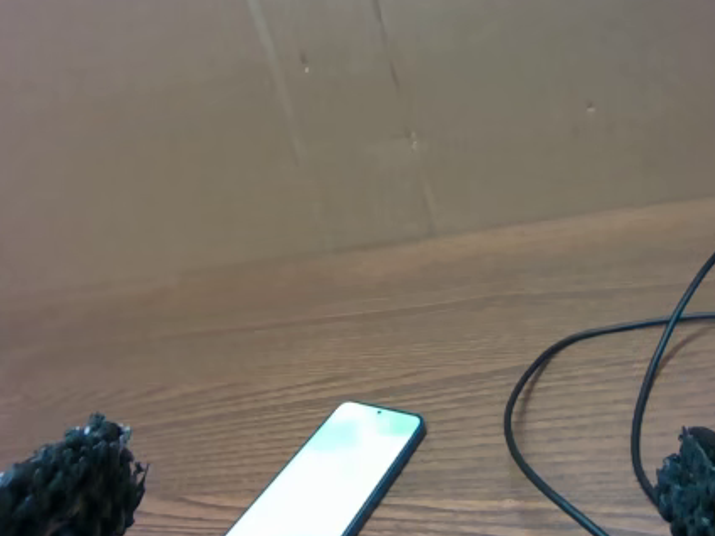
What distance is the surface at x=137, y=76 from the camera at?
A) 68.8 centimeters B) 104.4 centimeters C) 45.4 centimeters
A)
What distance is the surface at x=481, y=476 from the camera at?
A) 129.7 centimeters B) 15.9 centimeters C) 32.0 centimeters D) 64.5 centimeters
C)
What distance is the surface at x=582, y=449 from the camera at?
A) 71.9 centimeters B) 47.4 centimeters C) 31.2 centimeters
C)
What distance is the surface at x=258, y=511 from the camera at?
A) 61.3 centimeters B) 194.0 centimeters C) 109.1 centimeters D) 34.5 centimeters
D)
